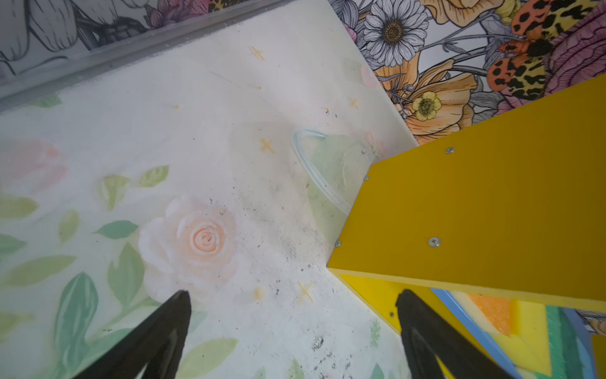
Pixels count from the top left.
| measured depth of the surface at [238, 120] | 276 millimeters |
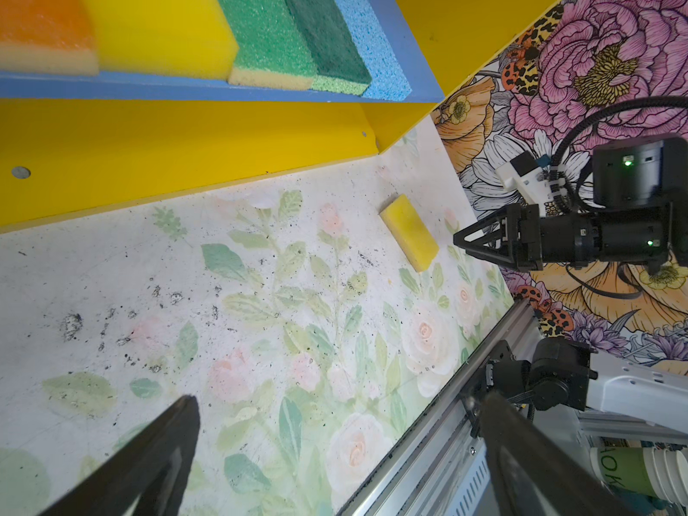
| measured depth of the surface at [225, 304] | 287 millimeters |
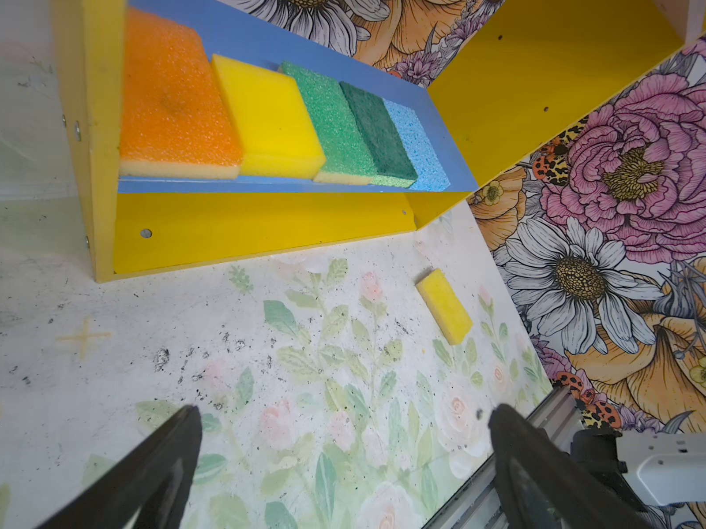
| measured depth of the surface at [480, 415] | 502 millimeters |
